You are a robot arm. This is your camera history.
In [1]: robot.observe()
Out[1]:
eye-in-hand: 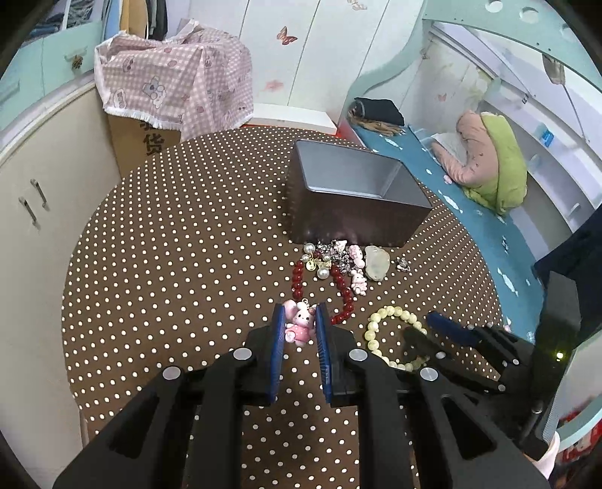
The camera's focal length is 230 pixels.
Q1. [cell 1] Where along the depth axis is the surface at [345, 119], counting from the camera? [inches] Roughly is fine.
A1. 55

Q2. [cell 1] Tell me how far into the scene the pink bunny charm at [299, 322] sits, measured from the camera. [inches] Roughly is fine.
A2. 5

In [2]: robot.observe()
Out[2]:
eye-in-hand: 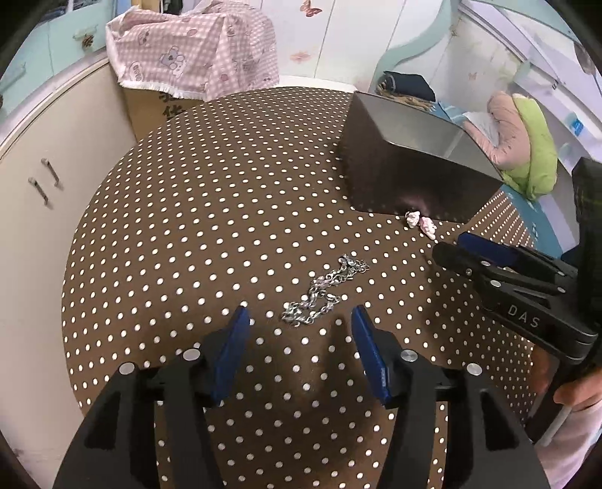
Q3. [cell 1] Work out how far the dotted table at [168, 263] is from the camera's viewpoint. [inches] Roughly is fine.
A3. 8

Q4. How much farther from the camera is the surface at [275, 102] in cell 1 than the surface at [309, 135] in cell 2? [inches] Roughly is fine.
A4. 43

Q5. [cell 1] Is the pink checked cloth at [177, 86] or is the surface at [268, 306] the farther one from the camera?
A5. pink checked cloth at [177, 86]

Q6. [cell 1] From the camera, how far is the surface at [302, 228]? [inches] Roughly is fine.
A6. 9

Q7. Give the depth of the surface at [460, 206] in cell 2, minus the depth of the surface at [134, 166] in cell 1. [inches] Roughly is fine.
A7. -24

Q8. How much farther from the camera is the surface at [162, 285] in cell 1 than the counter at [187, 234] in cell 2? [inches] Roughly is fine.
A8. 1

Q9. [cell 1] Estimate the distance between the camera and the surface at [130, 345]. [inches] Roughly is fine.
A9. 5

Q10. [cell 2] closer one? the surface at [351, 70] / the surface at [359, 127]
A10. surface at [359, 127]

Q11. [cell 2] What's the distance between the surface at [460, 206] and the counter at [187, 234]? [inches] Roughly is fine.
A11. 9

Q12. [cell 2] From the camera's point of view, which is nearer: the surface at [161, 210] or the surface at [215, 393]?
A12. surface at [215, 393]

